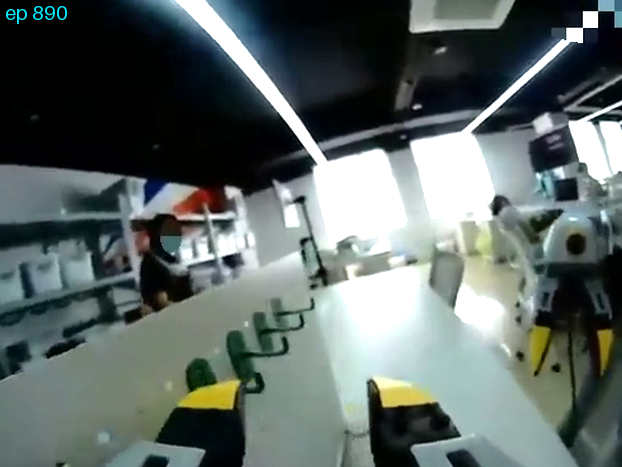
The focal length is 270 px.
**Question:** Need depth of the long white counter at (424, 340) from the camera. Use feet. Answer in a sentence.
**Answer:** The long white counter at (424, 340) lies at roughly 2.4 ft from the camera.

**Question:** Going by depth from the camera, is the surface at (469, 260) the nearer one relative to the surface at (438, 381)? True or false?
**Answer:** false

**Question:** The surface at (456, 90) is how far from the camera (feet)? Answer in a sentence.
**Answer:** As far as I can tell, the surface at (456, 90) is 11.8 ft from the camera.

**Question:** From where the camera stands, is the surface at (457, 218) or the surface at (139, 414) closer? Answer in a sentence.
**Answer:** Of the surface at (457, 218) and the surface at (139, 414), the lower depth value goes to the surface at (139, 414).

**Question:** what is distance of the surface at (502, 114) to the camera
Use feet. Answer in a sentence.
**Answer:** Along the camera's viewing axis, the surface at (502, 114) is 14.5 ft out.

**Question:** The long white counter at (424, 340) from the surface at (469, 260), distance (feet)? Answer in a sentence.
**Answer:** The straight-line distance between the long white counter at (424, 340) and the surface at (469, 260) is 16.2 ft.

